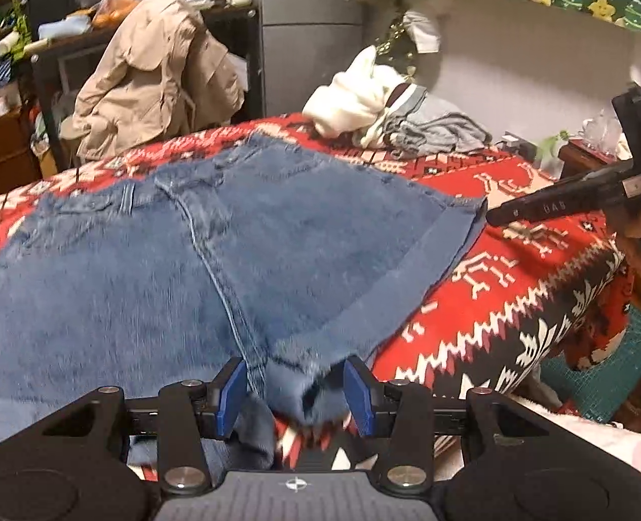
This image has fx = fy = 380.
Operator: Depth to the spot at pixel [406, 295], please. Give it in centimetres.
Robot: 27.1 cm
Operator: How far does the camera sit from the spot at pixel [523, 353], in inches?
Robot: 9.5 in
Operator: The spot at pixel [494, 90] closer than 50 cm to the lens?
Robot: Nope
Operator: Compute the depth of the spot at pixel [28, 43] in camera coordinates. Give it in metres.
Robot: 1.050 m
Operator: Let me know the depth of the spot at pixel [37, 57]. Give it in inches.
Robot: 39.3 in
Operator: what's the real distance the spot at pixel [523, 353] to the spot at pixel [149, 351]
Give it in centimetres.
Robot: 26.3 cm
